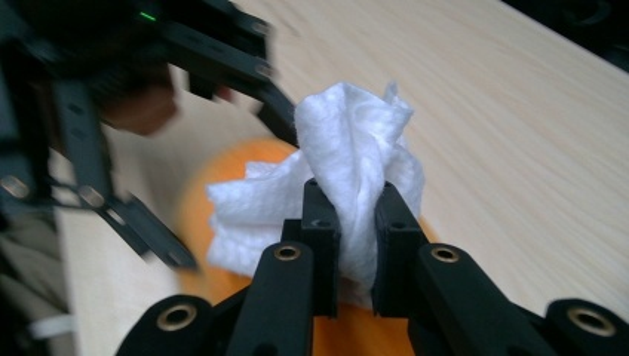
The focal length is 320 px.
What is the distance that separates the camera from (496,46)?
1.339 ft

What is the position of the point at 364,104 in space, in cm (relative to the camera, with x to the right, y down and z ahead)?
(1.5, -2.2, 9.6)

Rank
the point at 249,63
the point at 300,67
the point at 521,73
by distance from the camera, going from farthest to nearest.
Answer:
1. the point at 521,73
2. the point at 300,67
3. the point at 249,63

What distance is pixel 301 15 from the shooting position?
41.5 centimetres

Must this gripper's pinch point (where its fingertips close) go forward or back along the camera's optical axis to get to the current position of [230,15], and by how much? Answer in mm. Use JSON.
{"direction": "forward", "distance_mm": 39}

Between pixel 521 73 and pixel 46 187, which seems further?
pixel 521 73

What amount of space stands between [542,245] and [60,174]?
36.4 cm

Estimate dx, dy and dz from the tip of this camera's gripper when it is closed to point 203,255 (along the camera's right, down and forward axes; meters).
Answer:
(-0.051, 0.024, 0.012)

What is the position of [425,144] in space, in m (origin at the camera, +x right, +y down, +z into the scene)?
(0.100, -0.030, 0.290)

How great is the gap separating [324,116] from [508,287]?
0.202 m

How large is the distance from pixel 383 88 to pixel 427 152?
91mm

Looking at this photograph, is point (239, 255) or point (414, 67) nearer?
point (239, 255)

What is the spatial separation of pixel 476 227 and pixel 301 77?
0.216 metres

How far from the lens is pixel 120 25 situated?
0.130 metres

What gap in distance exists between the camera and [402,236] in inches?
2.84

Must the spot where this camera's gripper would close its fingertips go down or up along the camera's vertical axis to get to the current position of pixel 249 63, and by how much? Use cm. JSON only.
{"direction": "up", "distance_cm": 5.9}

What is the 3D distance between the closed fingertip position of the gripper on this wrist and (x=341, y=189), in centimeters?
2.8

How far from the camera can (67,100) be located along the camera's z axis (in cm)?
12.2

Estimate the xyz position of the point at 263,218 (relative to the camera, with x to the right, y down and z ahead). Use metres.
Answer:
(-0.016, 0.013, 0.099)

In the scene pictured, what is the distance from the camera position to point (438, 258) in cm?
6.5

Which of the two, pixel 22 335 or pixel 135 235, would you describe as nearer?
pixel 135 235

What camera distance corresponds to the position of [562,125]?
0.323 metres

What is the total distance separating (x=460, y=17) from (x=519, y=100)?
7.01 inches

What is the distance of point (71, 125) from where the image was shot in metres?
0.120

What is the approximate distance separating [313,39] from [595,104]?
0.321m

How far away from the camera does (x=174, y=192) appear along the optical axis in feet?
0.788

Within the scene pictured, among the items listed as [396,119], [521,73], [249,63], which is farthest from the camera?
[521,73]
